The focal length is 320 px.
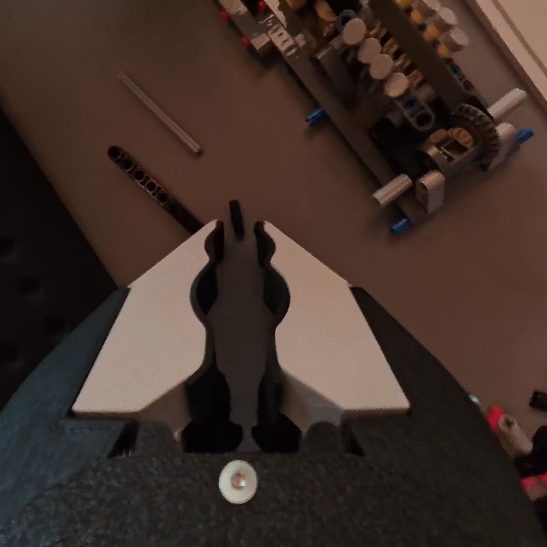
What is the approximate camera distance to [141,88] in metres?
0.15

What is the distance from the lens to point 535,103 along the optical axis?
158 mm

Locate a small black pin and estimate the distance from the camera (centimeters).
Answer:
(235, 212), 15.3 centimeters

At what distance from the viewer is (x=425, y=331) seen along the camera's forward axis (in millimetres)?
164

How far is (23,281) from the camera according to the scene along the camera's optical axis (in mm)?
137

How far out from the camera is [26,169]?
14.6 cm

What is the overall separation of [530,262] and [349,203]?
0.09 metres

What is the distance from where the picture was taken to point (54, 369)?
0.224 ft

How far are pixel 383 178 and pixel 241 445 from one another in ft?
0.48

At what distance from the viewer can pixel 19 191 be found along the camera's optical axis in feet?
0.46

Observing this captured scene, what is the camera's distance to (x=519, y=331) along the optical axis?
0.542 ft

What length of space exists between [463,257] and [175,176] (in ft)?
0.47

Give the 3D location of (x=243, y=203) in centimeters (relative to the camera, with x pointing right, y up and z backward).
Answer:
(-1.6, 3.5, -15.8)

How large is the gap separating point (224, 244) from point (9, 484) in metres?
0.12

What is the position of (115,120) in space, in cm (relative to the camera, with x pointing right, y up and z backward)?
(-8.1, 7.8, -15.4)

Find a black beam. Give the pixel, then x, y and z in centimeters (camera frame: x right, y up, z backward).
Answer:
[150,184], at (-6.1, 4.4, -15.2)
